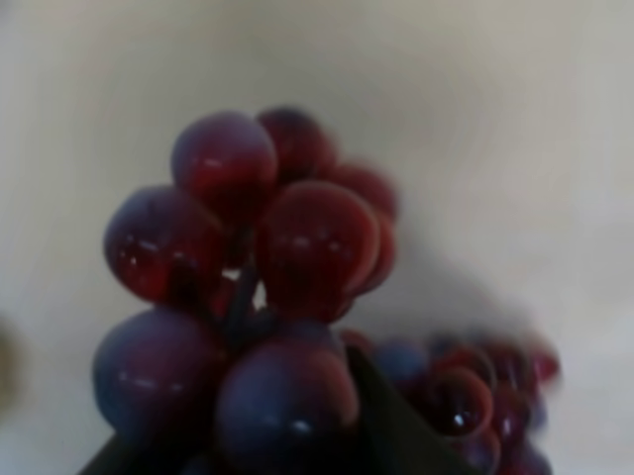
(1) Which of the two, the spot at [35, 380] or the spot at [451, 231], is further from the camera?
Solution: The spot at [35, 380] is the more distant one.
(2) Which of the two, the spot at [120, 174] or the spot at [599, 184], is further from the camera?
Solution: The spot at [120, 174] is the more distant one.
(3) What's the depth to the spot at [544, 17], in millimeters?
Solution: Roughly 216 millimeters from the viewpoint.
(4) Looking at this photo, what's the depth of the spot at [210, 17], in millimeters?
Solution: About 252 millimeters.
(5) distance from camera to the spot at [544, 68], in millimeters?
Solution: It's roughly 219 millimeters from the lens.
